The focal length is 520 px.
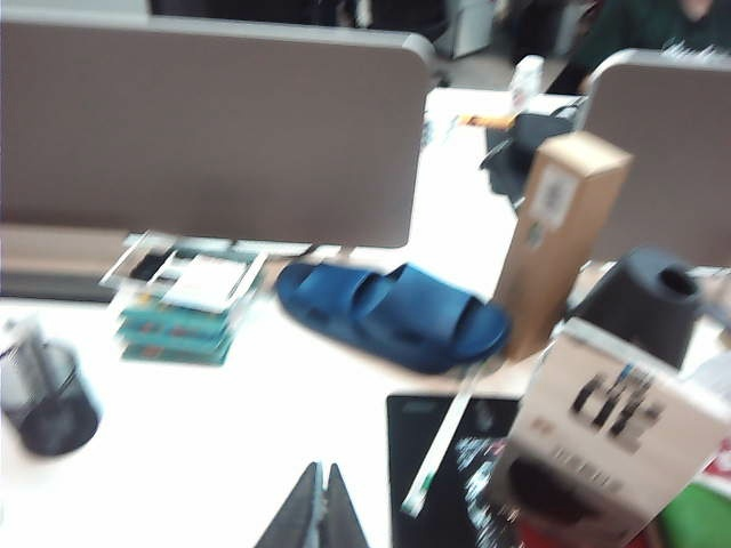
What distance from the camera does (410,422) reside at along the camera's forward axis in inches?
23.95

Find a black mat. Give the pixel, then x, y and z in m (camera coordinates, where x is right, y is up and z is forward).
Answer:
(446, 468), at (0.080, -0.213, 0.564)

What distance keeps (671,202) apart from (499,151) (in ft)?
1.431

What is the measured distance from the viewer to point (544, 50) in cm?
412.0

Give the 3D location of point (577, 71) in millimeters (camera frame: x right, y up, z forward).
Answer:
(656, 643, 1670)

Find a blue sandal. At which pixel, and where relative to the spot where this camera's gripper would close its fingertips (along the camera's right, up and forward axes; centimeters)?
[387,316], offset (2.8, -1.7, 53.8)

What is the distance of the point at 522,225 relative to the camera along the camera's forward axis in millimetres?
593

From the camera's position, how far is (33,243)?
767 millimetres

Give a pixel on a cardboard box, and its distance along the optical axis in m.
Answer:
(560, 240), 0.555 m

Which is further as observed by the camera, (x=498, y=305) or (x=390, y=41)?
(x=498, y=305)

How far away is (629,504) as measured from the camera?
41.3cm

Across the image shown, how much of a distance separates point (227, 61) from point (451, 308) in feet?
1.309

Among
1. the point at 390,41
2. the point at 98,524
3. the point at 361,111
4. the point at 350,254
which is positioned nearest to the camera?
the point at 98,524

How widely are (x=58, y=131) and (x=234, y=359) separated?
381 millimetres

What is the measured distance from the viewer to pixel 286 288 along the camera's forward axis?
73.2 cm

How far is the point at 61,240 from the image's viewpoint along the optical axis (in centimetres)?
76.2

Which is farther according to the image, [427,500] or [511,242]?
[511,242]

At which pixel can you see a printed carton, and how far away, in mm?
(611, 441), 393 mm

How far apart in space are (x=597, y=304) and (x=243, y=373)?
1.416 feet

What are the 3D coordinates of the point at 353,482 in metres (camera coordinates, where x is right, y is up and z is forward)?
(-0.020, -0.223, 0.552)

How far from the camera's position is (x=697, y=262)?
0.806 metres
